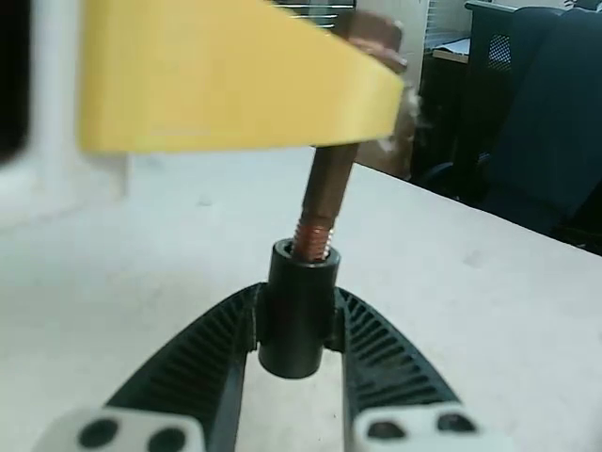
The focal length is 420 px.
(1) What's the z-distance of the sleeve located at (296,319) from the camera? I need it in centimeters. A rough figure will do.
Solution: 12
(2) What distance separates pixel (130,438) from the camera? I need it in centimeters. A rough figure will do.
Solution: 7
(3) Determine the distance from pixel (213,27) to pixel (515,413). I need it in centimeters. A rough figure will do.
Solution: 27
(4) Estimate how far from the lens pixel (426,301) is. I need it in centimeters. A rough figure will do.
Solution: 32
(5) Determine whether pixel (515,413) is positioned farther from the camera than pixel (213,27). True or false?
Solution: true
